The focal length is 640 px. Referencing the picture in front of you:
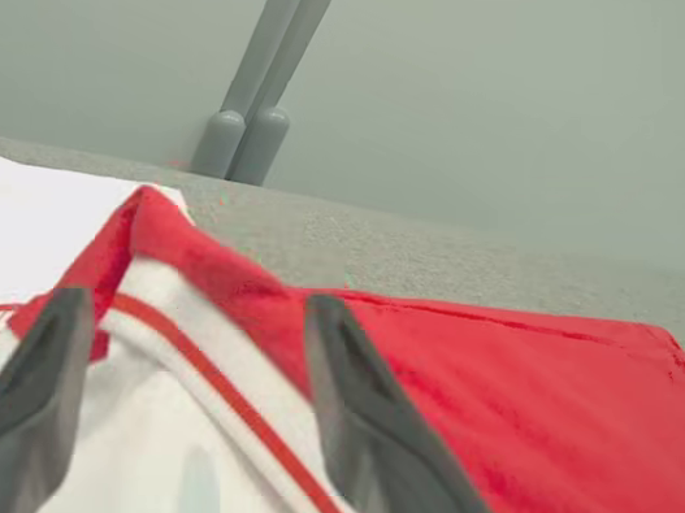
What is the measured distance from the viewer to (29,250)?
0.215 metres

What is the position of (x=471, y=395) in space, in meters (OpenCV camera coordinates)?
(0.051, 0.057, 0.279)

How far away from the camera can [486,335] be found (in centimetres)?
31.7

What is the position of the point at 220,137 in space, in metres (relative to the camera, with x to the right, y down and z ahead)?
(-0.120, -0.120, 0.629)

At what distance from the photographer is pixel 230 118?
0.619 meters

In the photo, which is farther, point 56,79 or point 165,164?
point 165,164

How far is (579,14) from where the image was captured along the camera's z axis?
0.707 meters

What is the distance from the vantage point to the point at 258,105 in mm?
639

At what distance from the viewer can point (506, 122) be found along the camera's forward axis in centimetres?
78.4

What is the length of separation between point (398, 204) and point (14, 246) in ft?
2.103

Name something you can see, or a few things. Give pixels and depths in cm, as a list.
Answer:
- garment [516,417]: 28.4 cm

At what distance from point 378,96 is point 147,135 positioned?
24.4 cm

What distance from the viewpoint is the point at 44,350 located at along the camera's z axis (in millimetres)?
83

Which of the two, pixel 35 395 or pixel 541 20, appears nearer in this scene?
pixel 35 395

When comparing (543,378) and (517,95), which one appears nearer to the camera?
(543,378)

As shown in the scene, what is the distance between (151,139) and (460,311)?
399 mm

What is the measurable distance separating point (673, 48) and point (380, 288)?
628mm

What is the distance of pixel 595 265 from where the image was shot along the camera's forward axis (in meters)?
0.468
